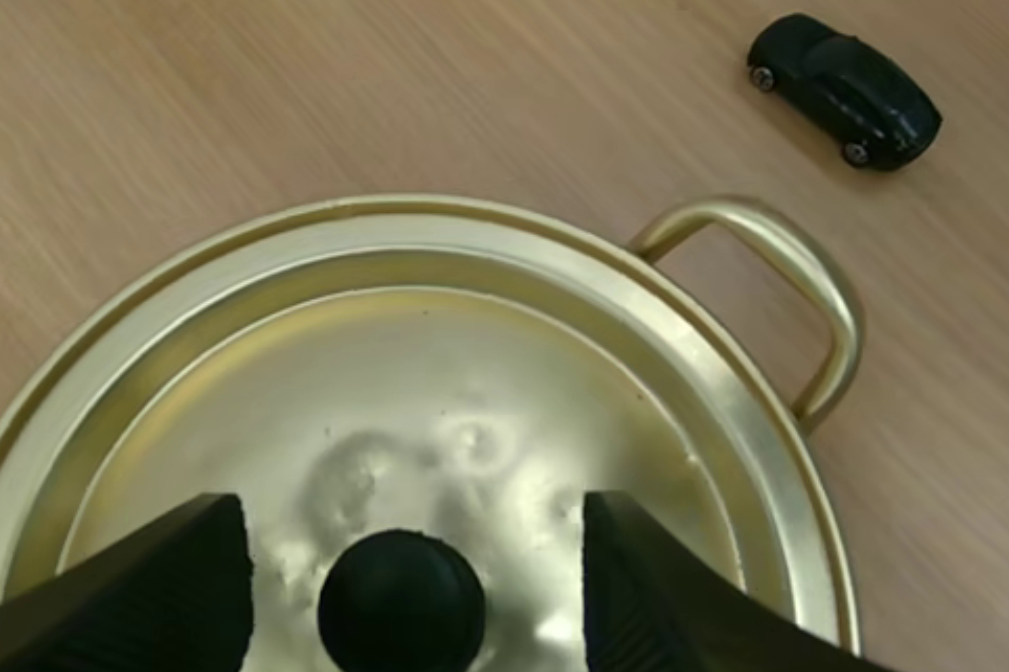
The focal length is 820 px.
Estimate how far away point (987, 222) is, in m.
0.275
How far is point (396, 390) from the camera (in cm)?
17.1
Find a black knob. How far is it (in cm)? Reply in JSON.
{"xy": [400, 595], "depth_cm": 12.6}
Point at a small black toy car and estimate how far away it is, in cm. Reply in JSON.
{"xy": [830, 76], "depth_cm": 26.9}
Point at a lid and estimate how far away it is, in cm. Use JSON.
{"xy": [434, 365], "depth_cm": 17.4}
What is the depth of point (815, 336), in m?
0.256
